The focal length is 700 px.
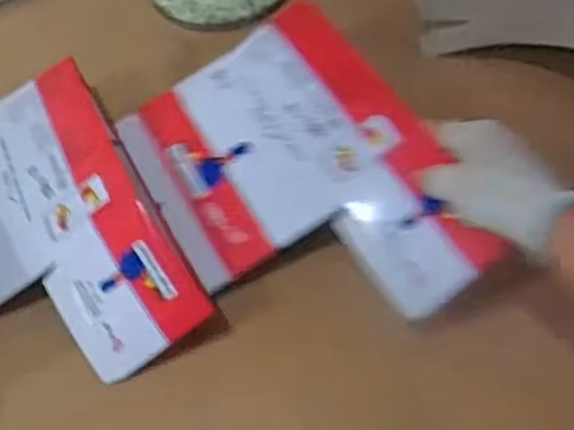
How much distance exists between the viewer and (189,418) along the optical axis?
542 mm

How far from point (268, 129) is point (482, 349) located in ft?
0.88

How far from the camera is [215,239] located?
0.60 meters

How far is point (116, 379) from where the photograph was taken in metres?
0.55

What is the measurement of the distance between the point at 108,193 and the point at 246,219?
0.395 ft

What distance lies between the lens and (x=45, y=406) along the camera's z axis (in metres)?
0.54

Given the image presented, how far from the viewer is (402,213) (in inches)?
22.59

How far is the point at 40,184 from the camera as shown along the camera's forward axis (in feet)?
2.08

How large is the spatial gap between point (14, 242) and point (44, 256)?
0.04 m

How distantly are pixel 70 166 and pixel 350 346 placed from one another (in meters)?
0.30

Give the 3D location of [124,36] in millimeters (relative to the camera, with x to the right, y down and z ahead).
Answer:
(-187, -204, 804)

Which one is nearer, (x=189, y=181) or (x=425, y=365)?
(x=425, y=365)

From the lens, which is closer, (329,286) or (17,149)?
(329,286)

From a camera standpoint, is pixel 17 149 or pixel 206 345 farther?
pixel 17 149

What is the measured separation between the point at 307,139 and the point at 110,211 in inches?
7.24

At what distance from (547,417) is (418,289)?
0.13 m

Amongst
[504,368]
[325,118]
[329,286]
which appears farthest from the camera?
[325,118]

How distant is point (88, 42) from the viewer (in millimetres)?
803

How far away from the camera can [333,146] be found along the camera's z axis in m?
0.62

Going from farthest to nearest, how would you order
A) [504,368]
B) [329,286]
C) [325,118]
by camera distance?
[325,118]
[329,286]
[504,368]

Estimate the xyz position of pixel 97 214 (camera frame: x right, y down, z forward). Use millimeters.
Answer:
(-162, 0, 589)

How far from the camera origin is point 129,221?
1.898 feet

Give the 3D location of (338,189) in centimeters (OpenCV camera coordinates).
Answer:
(4.3, -2.1, 59.7)
